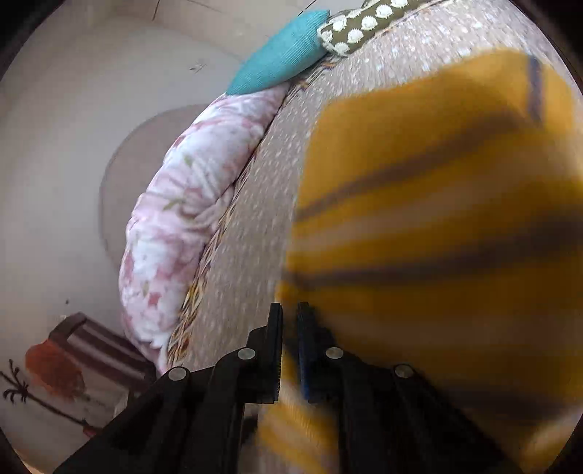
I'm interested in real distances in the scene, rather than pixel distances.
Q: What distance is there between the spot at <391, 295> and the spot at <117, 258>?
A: 156.7 centimetres
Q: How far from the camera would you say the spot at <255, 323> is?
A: 18.9 centimetres
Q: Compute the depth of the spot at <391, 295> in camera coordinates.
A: 10.1 centimetres
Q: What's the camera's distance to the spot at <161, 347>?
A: 54.8 centimetres
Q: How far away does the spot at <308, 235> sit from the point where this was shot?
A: 16.8 centimetres
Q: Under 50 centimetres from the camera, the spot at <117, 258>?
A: No
